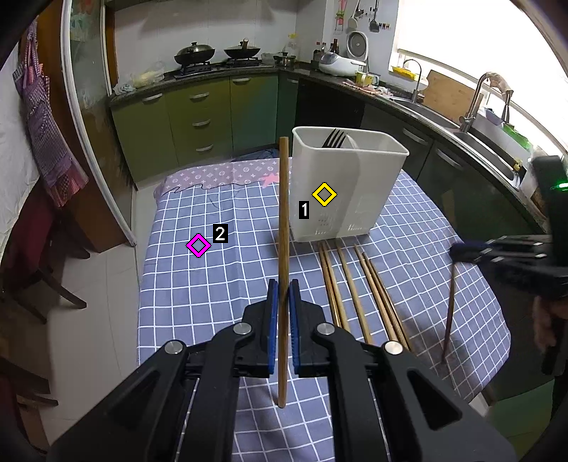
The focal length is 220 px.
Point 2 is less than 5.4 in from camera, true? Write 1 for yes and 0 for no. 0
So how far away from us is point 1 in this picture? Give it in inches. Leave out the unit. 10.2
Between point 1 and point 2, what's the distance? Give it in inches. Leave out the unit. 7.8
